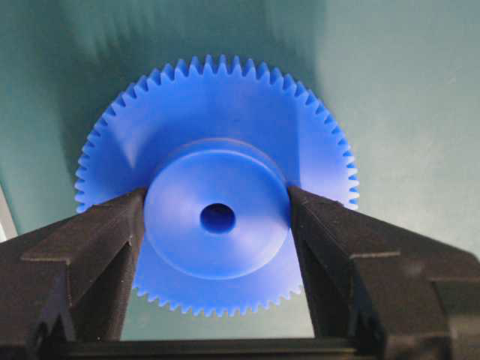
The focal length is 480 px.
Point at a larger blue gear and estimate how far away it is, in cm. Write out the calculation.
Pixel: (222, 131)
Edge pixels: (142, 77), (298, 291)
Span in the image = √((298 − 142)² + (291 − 77)²) = 265 px
Real span ≈ 10.3 cm
Depth = focal length × real span ÷ span in the image = 480 × 10.3 ÷ 265 = 18.7 cm
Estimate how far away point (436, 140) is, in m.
0.183
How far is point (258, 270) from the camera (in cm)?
19.0
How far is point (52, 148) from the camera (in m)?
0.182
